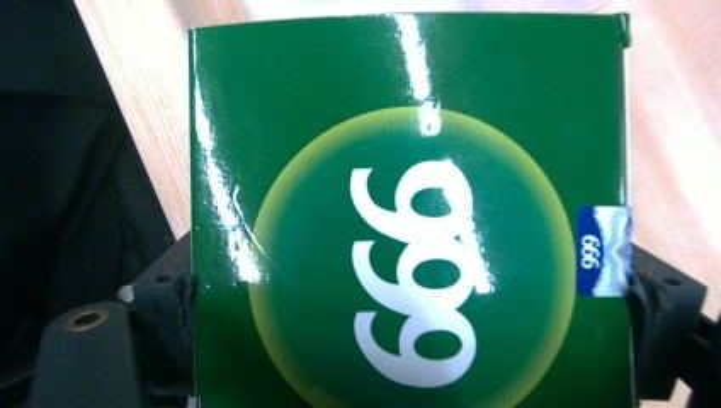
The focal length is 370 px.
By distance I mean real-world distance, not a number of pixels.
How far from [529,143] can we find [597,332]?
3.5cm

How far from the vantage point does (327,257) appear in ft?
0.210

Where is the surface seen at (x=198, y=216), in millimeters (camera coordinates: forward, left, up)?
(65, 29, -2)

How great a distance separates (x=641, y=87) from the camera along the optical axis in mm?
175

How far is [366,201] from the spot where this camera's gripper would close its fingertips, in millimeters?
50

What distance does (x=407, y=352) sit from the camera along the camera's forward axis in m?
0.064

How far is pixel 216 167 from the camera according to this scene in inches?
2.55

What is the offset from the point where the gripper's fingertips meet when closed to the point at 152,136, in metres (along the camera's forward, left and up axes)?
(0.051, 0.101, 0.038)

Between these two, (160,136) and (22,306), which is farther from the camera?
(22,306)

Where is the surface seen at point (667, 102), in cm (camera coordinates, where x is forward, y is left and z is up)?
(17.4, -14.7, 4.9)

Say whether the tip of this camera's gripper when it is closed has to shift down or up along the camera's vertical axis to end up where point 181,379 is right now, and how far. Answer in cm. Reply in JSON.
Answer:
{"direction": "down", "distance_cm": 2.5}

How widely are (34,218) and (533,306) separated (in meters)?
0.258

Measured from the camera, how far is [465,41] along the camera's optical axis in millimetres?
62

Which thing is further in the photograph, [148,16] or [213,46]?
[148,16]

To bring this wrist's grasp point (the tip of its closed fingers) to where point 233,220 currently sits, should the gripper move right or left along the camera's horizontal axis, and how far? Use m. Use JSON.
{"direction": "left", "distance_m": 0.031}

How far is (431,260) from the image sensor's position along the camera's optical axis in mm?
63

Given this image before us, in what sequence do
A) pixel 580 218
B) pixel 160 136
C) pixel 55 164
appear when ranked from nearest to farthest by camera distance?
pixel 580 218, pixel 160 136, pixel 55 164

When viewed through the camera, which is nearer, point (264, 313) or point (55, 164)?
point (264, 313)

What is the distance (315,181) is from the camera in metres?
0.064

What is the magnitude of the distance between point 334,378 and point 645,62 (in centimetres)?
20.6

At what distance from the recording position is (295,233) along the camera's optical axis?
6.4 centimetres

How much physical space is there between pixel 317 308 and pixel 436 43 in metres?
0.050

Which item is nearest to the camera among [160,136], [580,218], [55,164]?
[580,218]

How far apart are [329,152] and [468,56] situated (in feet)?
0.094

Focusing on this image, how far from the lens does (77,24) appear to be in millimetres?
211

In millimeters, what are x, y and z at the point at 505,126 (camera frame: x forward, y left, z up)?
(63, -25, 13)

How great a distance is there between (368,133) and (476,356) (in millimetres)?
43
